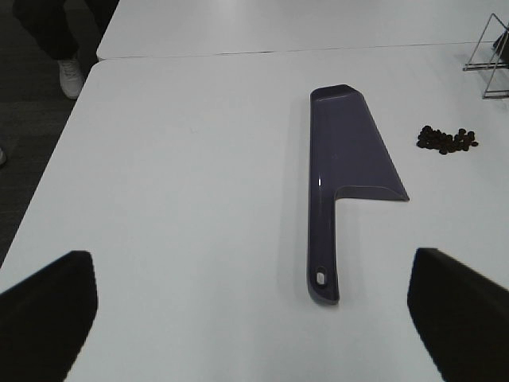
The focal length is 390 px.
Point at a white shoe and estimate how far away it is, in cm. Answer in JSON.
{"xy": [70, 76], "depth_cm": 176.7}
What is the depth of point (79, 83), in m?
1.81
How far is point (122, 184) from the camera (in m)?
0.49
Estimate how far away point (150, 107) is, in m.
0.59
